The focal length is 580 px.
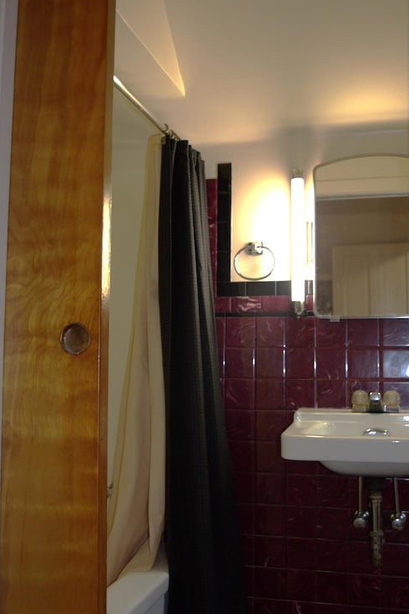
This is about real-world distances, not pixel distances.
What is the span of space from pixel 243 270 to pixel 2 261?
1462 mm

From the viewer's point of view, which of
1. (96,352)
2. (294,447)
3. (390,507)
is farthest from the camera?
(390,507)

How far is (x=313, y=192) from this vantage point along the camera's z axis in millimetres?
2323

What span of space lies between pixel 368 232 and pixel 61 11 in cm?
156

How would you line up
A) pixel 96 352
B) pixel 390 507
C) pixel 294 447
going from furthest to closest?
1. pixel 390 507
2. pixel 294 447
3. pixel 96 352

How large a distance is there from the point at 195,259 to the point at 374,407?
0.85 meters

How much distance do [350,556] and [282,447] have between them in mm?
692

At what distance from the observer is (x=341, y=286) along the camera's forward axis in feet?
7.35

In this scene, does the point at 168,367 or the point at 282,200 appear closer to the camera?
the point at 168,367

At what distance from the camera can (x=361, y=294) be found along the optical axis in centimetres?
222

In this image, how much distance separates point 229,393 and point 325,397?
38 cm

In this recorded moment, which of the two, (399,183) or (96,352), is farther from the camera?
(399,183)

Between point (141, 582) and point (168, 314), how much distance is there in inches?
32.4

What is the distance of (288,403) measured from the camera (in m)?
2.26

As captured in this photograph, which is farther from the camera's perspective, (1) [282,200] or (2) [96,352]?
(1) [282,200]

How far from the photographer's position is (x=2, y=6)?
986 mm

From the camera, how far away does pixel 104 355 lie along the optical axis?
96 centimetres

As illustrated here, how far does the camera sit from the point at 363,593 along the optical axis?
2163 millimetres

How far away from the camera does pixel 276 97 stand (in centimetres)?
224

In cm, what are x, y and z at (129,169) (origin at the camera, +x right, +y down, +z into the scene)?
(-34, -62, 263)

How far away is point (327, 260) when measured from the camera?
2.28m

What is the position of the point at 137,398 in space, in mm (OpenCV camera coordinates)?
(-220, 302, 1934)

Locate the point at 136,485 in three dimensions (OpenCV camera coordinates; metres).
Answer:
(-0.22, 0.58, 1.90)
